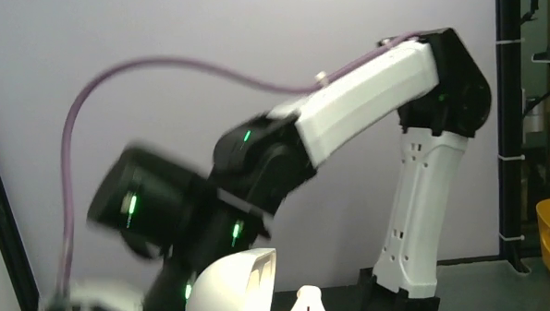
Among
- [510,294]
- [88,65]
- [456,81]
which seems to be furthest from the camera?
[88,65]

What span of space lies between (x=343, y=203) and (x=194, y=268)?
51.6 cm

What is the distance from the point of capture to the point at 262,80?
746 millimetres

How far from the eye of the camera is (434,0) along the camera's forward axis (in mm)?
679

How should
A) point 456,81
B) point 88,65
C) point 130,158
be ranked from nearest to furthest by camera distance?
point 130,158, point 456,81, point 88,65

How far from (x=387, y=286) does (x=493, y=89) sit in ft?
1.461

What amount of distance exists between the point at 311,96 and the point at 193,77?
44.0 centimetres

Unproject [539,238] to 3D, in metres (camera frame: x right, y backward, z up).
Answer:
(0.493, -0.711, -0.155)

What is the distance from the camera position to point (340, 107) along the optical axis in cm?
36.0

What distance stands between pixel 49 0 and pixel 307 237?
653 mm

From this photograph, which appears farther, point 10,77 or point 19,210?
point 19,210

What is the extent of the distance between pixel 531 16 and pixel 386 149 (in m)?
0.312

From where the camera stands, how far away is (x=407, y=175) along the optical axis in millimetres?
448

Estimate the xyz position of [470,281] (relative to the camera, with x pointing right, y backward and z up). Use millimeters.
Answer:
(354, -696, -229)

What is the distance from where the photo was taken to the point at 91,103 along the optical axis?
0.795m

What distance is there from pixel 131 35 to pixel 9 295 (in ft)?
1.967

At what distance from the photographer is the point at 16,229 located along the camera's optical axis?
0.869 metres

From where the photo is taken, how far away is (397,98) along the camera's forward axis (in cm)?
39.0

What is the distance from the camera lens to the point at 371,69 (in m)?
0.380

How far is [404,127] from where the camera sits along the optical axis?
1.509 ft

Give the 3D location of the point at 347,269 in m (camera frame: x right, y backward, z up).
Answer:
(0.148, -0.808, -0.234)

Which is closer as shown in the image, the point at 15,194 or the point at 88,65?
the point at 88,65
